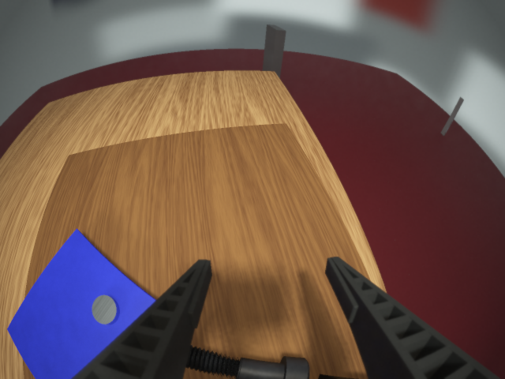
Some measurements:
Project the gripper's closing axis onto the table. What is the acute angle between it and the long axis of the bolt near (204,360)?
11 degrees
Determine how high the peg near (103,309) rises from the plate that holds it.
0.006 meters
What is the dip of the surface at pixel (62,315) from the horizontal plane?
0 degrees
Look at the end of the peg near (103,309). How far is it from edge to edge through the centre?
0.025 meters
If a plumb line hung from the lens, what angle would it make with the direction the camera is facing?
41 degrees
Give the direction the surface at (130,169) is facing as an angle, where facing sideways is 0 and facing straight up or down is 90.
90 degrees
